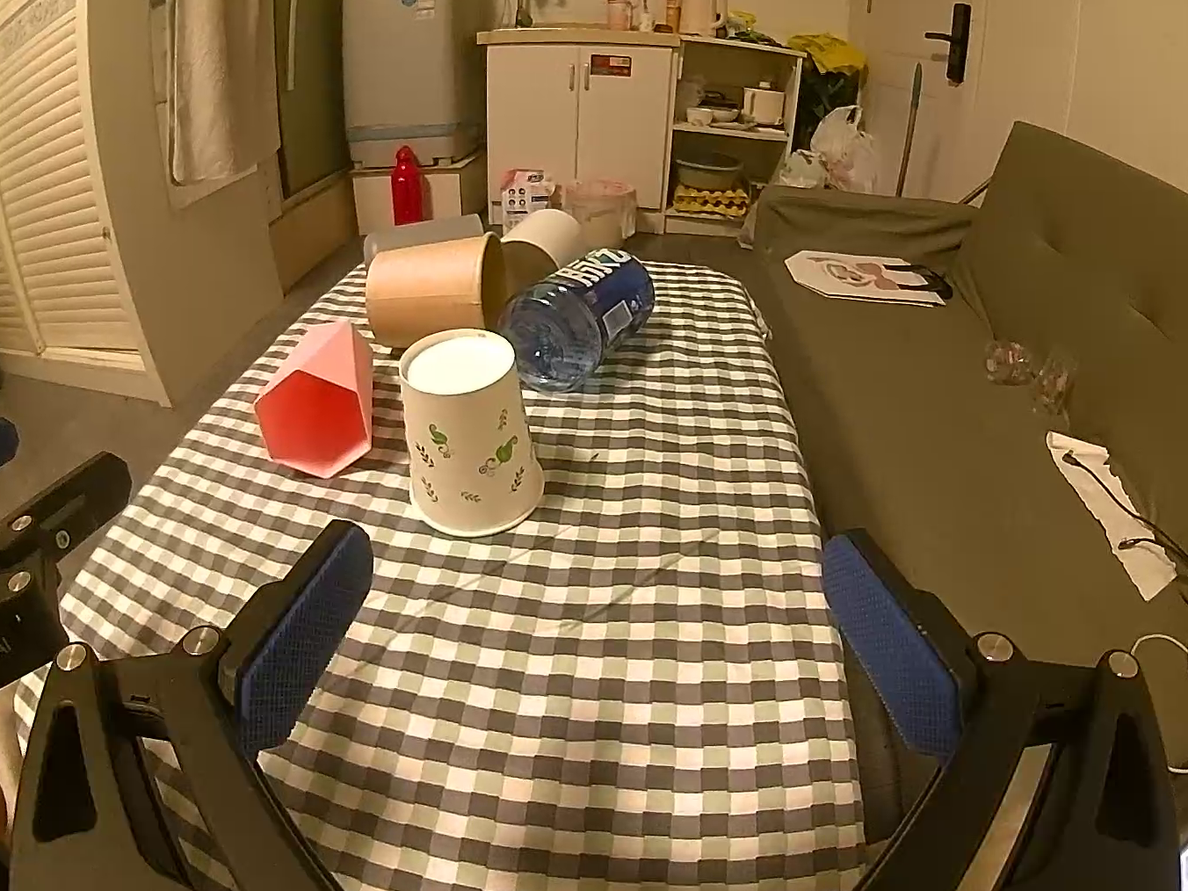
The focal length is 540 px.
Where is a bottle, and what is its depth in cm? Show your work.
Position in the image: (563, 325)
Opposite edges: (552, 274), (604, 356)
Span in the image = √((604 − 552)² + (356 − 274)²) = 97 px
True span ≈ 6.2 cm
Depth = focal length × true span ÷ span in the image = 540 × 6.2 ÷ 97 = 34.5 cm
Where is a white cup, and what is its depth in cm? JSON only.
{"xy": [475, 476], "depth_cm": 23.6}
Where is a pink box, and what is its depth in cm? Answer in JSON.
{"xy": [315, 404], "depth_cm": 25.9}
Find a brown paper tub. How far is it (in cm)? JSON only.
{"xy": [422, 290], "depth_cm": 34.4}
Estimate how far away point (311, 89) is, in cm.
157.7
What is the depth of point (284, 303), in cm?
154.7
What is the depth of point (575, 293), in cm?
33.1
